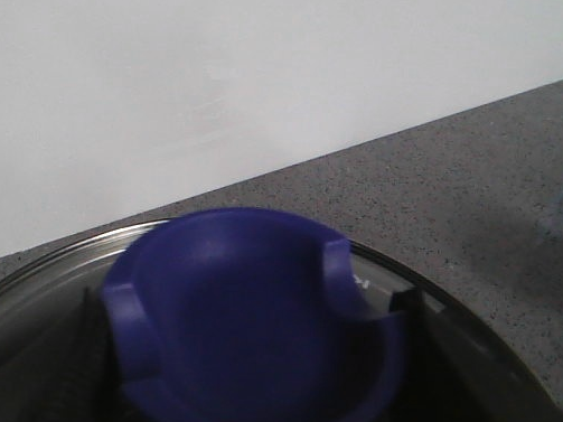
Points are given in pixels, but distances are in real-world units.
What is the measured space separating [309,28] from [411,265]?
7.34 inches

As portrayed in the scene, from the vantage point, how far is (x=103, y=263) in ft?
0.603

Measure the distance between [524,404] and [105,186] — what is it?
35.3cm

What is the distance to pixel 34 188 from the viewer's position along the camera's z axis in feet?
1.192

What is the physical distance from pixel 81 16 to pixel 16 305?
0.208m

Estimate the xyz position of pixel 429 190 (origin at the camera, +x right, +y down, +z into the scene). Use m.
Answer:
(0.121, -0.017, 0.461)

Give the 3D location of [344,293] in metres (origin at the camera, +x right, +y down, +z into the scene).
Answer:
(0.013, 0.017, 0.120)

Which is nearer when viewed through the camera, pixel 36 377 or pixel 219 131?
pixel 36 377

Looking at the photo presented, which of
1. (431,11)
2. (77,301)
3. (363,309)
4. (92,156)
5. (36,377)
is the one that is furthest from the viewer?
(431,11)

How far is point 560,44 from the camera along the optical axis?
57.0 centimetres

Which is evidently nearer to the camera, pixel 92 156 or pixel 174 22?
pixel 174 22

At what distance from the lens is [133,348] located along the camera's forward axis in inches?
3.96

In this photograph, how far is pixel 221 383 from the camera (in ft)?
0.354

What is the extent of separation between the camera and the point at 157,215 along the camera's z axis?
1.383 ft

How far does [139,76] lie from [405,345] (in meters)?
0.296

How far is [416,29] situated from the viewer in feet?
1.496

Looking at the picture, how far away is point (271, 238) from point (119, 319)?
41mm

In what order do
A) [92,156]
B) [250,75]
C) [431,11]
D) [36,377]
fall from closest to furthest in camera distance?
1. [36,377]
2. [92,156]
3. [250,75]
4. [431,11]

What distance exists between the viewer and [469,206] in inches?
17.68

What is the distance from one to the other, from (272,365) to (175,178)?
12.73 inches

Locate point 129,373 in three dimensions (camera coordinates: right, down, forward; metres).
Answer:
(-0.027, 0.029, 0.099)

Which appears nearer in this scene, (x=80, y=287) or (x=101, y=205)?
(x=80, y=287)

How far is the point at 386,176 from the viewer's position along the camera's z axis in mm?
474
